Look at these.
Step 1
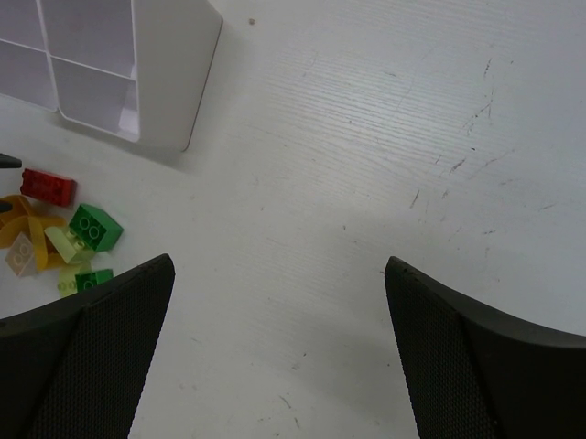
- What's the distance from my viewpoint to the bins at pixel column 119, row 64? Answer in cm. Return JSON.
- {"estimate_cm": 36.3}
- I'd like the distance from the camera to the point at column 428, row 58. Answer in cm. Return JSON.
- {"estimate_cm": 30.0}
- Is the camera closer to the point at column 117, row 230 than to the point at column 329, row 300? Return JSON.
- {"estimate": false}
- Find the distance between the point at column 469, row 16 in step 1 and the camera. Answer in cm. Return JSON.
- {"estimate_cm": 28.9}
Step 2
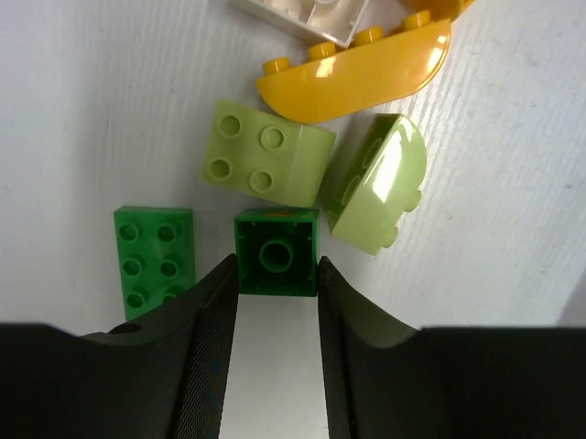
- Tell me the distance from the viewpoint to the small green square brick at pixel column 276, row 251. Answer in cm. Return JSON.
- {"estimate_cm": 14.7}
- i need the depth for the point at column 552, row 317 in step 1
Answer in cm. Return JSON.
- {"estimate_cm": 28.1}
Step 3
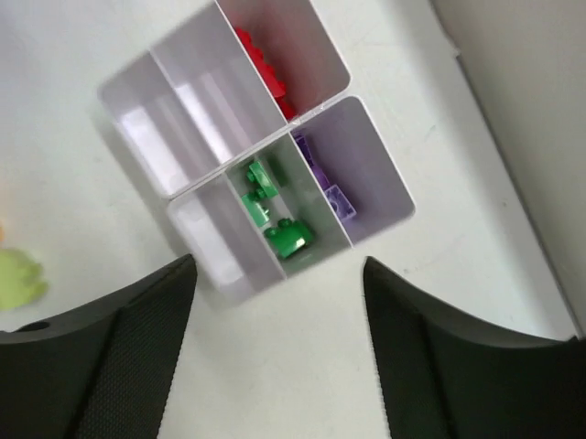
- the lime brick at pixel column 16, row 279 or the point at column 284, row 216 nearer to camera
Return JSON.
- {"estimate": "lime brick at pixel column 16, row 279"}
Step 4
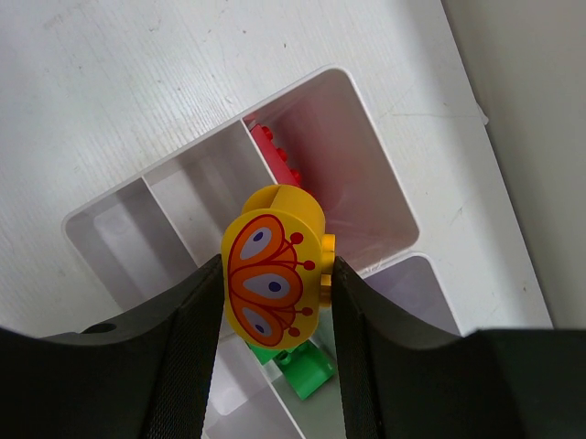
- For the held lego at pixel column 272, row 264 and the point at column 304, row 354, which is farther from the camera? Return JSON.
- {"estimate": "point at column 304, row 354"}
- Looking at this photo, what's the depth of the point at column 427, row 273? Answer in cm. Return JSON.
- {"estimate_cm": 18.6}
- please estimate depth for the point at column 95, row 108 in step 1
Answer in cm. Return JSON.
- {"estimate_cm": 35.6}
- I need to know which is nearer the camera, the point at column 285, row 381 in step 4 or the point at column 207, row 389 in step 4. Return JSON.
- {"estimate": "point at column 207, row 389 in step 4"}
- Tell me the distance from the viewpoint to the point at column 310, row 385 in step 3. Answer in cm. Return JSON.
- {"estimate_cm": 37.2}
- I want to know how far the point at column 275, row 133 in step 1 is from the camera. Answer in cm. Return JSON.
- {"estimate_cm": 34.2}
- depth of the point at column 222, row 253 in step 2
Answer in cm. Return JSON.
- {"estimate_cm": 16.5}
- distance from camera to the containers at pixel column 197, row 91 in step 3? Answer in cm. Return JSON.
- {"estimate_cm": 33.4}
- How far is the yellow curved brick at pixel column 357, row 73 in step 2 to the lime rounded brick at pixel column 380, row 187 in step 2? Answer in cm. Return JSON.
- {"estimate_cm": 3.8}
